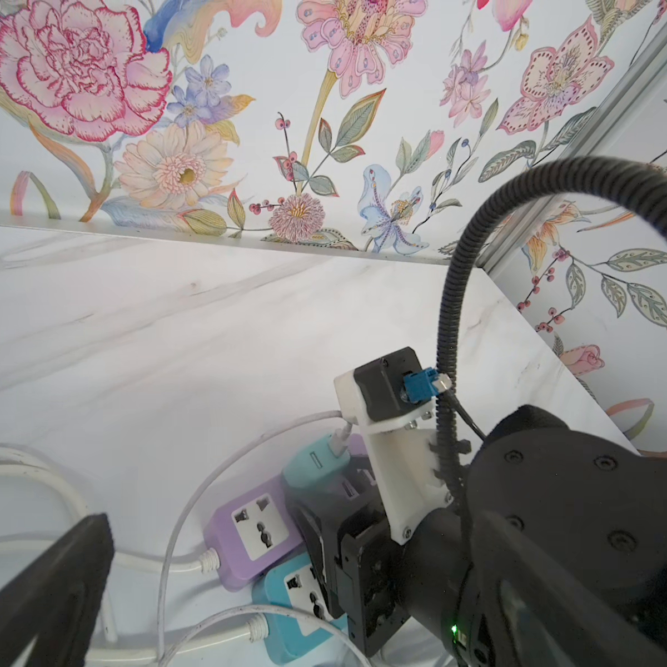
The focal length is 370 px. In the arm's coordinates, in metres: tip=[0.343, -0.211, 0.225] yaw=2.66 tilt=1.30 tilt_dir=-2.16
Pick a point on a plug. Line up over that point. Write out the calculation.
Plug: pixel (252, 533)
Going straight down, the gripper lands at: (177, 659)
Offset right in the image ≈ 0.034 m
Offset up in the image ≈ 0.063 m
Image right, in the arm's axes = (cos(yaw), sin(yaw)) = (cos(2.66), sin(2.66)) = (-0.886, 0.463)
Image up, in the arm's axes = (-sin(yaw), cos(yaw)) = (-0.463, -0.886)
Move = offset right × image right + offset up × image up = 0.034 × (-0.886, 0.463) + 0.063 × (-0.463, -0.886) = (-0.059, -0.040) m
Target = tip + move = (0.343, -0.211) + (-0.059, -0.040) = (0.284, -0.251) m
Distance to move = √((-0.059)² + (-0.040)²) = 0.071 m
Lined up already (within 0.02 m)? 0.071 ≥ 0.02, so no
